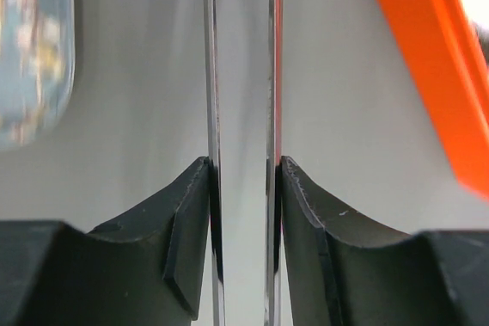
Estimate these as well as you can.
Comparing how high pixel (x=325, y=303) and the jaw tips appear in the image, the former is lower.
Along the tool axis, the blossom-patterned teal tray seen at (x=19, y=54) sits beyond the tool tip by 59 millimetres.
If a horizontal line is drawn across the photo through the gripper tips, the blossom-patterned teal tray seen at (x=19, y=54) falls above it.
